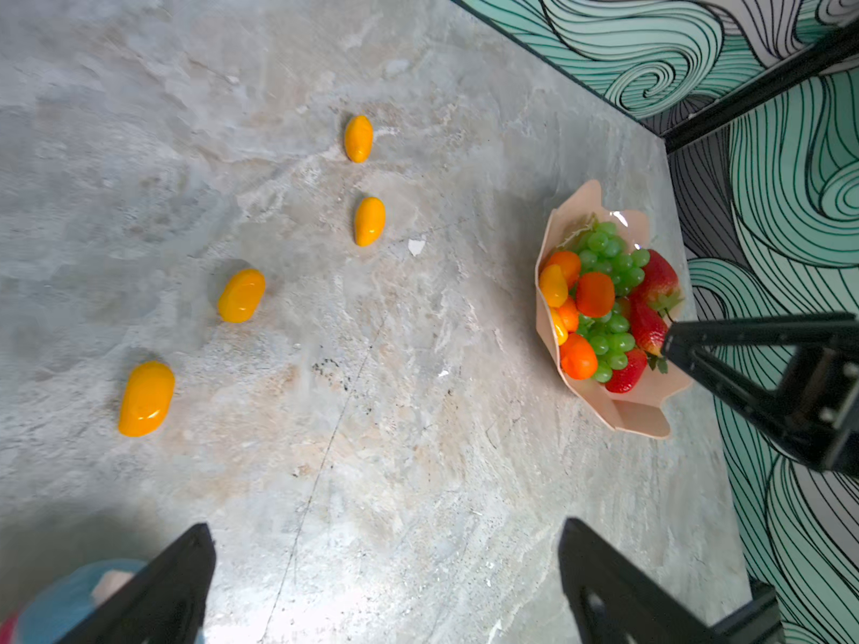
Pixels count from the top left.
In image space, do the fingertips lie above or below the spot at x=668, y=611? above
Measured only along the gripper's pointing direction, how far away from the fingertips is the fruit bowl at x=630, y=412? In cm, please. 22.7 cm
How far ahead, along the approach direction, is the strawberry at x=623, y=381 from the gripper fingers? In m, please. 0.247 m
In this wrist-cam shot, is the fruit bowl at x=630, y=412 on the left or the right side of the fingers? right
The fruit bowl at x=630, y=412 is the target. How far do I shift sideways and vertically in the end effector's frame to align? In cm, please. right 24.5 cm, then down 14.7 cm
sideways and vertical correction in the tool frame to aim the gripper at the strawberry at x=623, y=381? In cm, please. right 24.3 cm, then down 12.5 cm
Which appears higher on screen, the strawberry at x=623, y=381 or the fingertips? the strawberry at x=623, y=381
